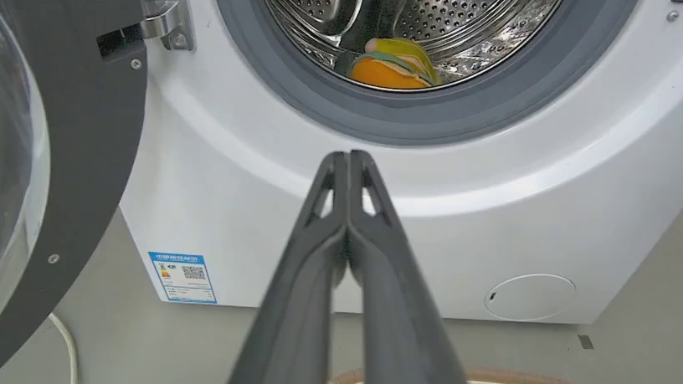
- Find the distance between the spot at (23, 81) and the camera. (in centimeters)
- The spot at (23, 81) sits about 23.5 centimeters away.
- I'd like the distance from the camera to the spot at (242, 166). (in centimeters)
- Looks like 41.2 centimeters.
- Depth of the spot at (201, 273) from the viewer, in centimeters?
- Estimated at 54.2 centimeters.
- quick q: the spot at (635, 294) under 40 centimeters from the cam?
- Nope
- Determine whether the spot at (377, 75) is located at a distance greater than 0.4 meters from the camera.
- Yep
